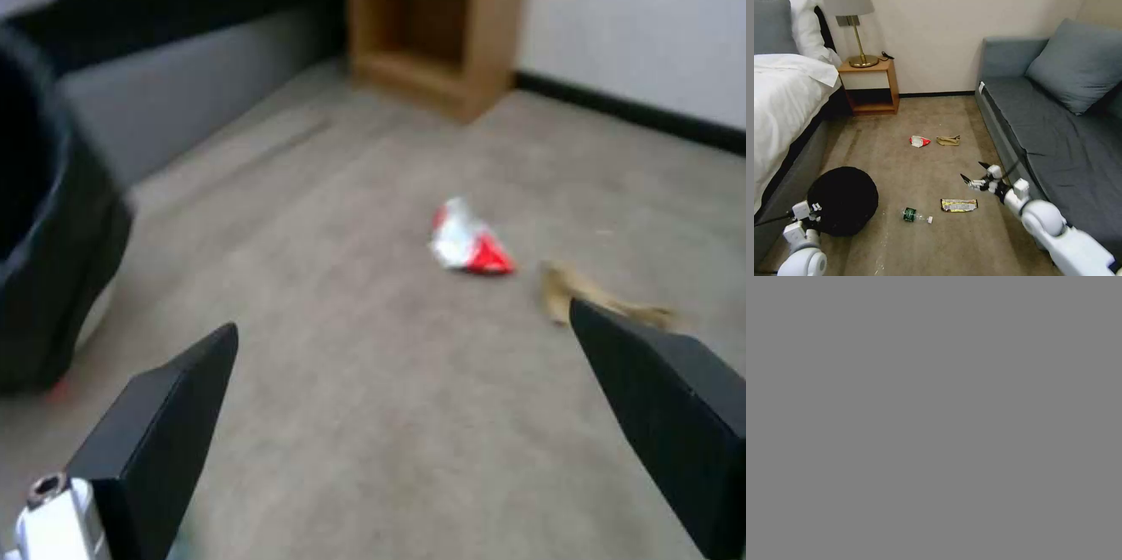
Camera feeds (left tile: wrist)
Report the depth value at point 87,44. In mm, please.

782

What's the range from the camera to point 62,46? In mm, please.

750

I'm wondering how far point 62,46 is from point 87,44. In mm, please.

42

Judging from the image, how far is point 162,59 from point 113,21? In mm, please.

101

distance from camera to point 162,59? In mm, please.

894

